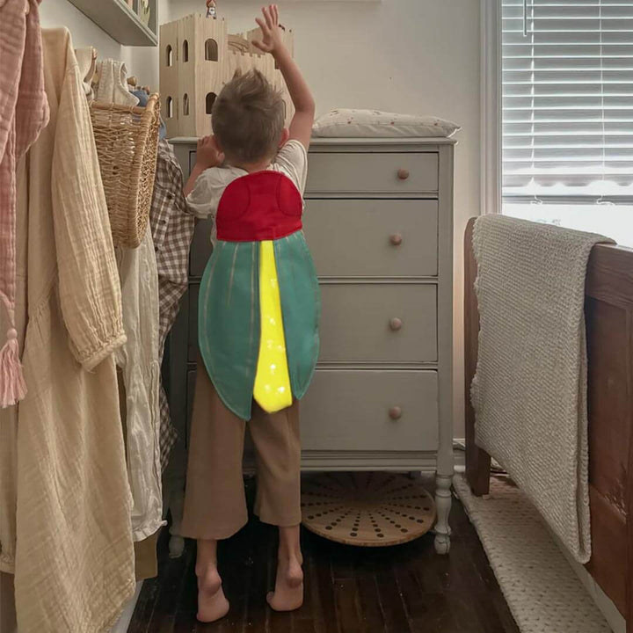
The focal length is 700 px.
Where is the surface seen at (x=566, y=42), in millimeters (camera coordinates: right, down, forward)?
(863, -945, 2400)

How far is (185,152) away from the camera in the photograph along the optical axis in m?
1.83

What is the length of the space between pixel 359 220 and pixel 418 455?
0.66 metres

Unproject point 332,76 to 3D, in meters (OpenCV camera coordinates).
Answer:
(0.06, -0.82, 2.38)

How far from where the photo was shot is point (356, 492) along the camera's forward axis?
2.17 meters

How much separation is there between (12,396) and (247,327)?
2.62ft

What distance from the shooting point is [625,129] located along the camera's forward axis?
7.95ft

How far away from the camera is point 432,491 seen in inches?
91.0

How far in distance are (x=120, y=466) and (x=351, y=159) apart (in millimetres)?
1059

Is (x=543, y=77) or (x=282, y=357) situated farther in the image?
(x=543, y=77)

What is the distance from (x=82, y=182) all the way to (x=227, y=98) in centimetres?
66

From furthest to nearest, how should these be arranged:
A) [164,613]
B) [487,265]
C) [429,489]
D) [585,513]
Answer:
[429,489] → [487,265] → [164,613] → [585,513]

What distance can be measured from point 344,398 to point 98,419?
884 millimetres

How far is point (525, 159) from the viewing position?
2.43m

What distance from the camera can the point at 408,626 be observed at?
1.56m

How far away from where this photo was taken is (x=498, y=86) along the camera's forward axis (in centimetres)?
238

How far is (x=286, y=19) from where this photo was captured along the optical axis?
235cm

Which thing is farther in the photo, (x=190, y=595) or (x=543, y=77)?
(x=543, y=77)

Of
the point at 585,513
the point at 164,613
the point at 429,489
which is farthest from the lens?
the point at 429,489

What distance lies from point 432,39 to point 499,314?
1079 millimetres

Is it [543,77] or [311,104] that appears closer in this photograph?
[311,104]

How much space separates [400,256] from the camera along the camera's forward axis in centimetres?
185

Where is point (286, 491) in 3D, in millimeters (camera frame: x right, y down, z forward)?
(-73, 419, 1663)
